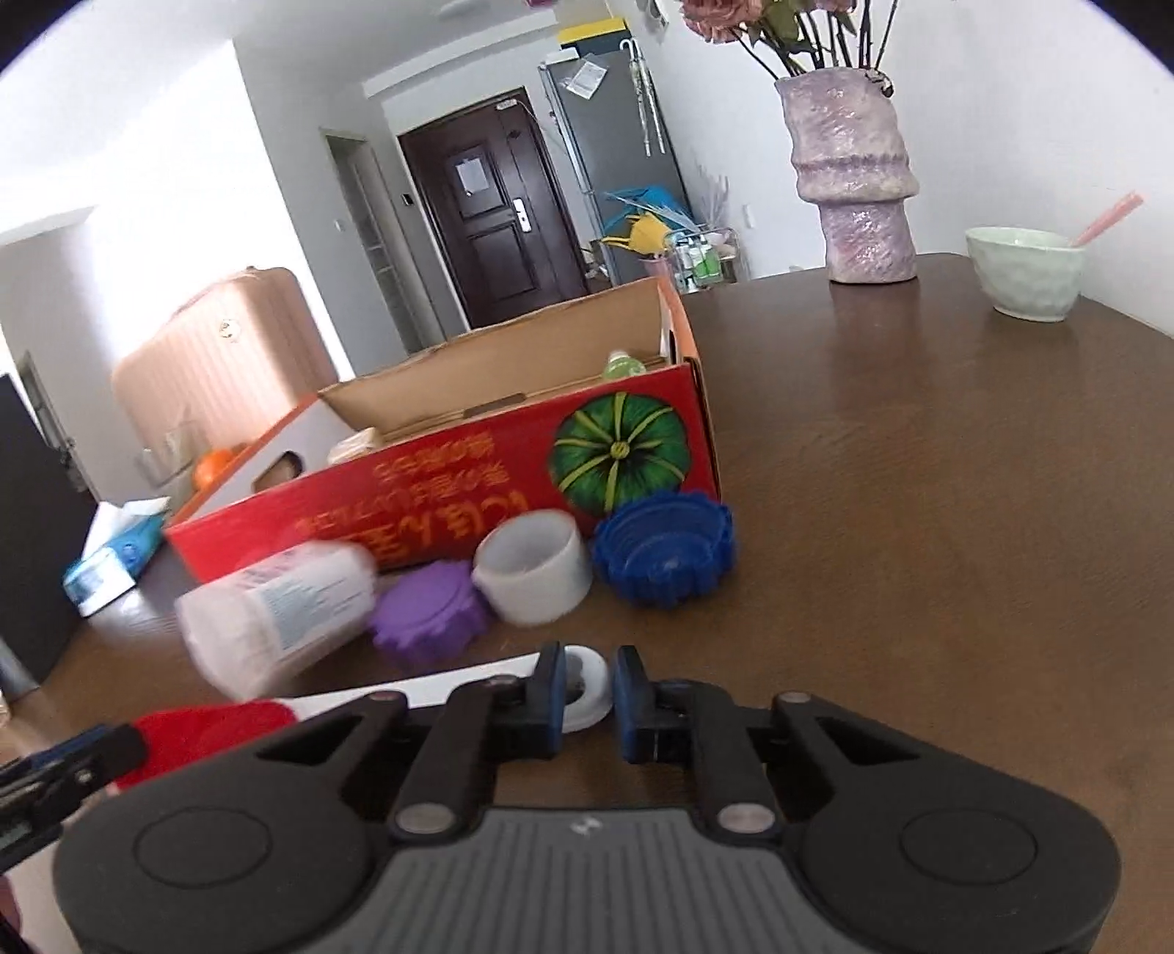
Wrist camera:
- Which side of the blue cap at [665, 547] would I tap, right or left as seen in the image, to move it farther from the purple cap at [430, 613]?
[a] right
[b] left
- b
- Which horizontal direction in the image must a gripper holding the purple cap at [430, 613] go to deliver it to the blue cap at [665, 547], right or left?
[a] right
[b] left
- a
